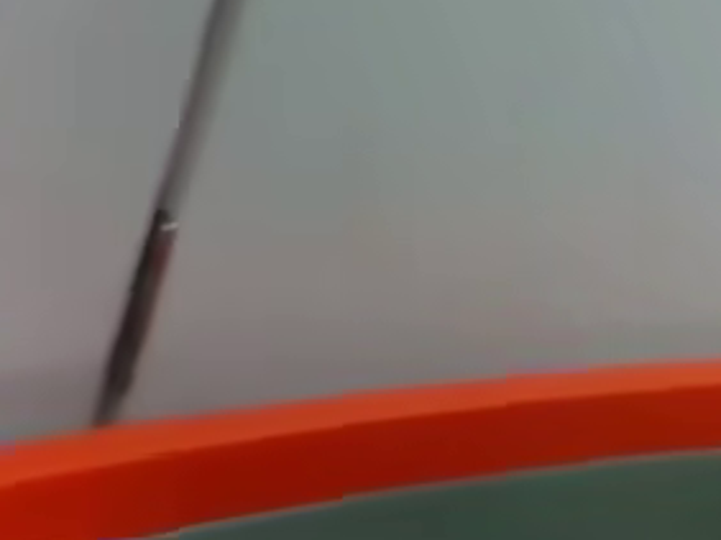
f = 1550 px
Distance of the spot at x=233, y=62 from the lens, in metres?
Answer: Roughly 0.31 m.
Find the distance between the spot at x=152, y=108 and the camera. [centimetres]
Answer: The camera is 30 cm from the spot at x=152, y=108.
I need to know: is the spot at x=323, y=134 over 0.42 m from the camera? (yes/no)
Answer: no
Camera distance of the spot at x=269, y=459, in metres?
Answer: Around 0.32 m.
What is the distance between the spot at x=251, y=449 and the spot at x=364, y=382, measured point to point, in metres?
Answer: About 0.07 m apart.
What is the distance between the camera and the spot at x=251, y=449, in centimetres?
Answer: I'd say 31 cm.
